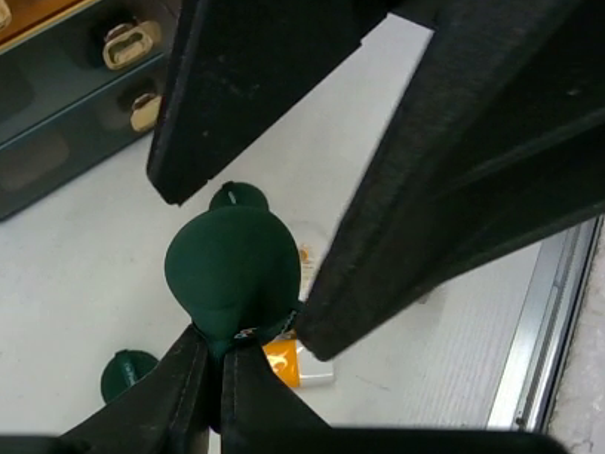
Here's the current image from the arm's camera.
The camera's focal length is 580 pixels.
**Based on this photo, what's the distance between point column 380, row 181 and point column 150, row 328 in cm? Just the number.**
39.6

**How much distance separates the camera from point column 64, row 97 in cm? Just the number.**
43.2

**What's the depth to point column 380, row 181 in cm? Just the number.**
8.8

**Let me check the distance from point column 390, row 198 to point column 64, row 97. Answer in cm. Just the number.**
40.6

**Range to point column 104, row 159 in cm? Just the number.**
51.4

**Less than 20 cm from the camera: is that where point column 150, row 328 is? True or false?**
False.

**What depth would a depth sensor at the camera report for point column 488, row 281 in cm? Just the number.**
47.9

